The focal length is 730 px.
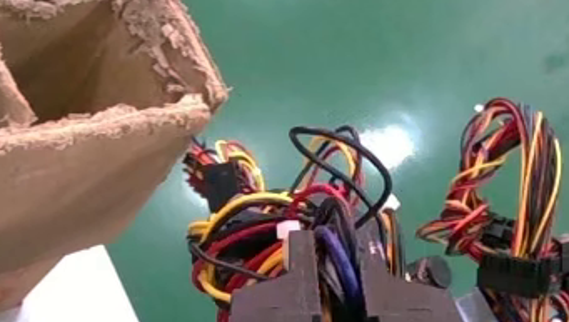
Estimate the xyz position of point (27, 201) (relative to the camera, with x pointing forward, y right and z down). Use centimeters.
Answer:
(34.0, -12.0, 1.9)

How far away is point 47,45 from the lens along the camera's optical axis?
407mm

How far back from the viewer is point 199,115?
375 mm

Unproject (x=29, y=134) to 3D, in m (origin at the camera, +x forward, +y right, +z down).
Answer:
(0.306, -0.106, -0.010)

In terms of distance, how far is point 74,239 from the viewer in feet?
1.359

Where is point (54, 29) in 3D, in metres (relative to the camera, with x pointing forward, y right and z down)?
(0.397, -0.122, -0.069)

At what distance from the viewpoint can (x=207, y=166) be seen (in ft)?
1.109

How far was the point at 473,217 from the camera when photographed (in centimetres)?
43.8

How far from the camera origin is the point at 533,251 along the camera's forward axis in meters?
0.403

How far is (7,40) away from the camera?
15.17 inches

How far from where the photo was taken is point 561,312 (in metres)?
0.409

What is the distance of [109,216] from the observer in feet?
1.345
